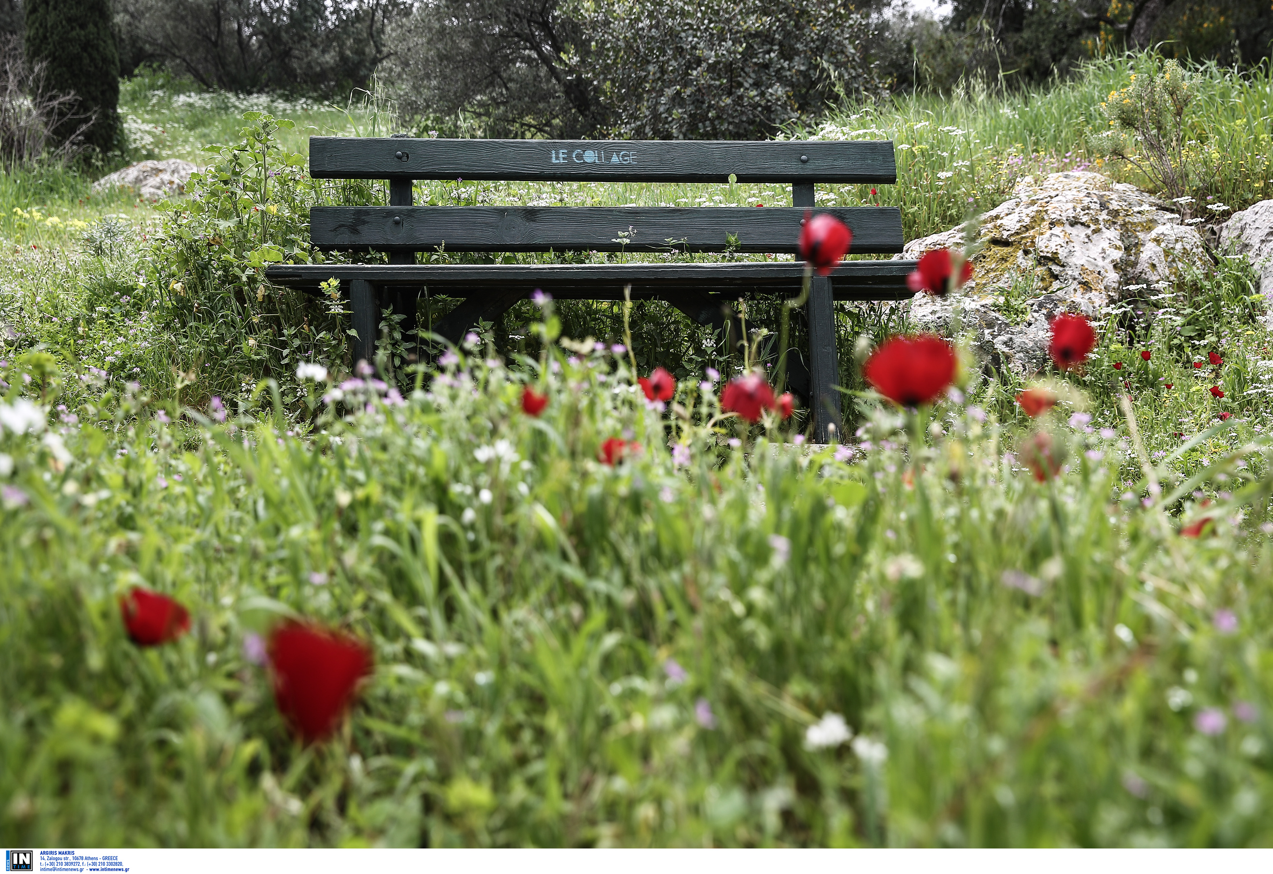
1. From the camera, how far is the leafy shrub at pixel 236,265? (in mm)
2960 mm from the camera.
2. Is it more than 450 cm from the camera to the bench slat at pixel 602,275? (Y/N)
N
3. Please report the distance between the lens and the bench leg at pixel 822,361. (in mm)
About 2685 mm.
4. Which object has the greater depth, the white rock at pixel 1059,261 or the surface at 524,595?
The white rock at pixel 1059,261, by depth.
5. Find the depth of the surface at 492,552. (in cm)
The depth is 142.0 cm.
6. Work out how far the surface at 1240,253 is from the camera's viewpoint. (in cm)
Close to 346.4 cm.
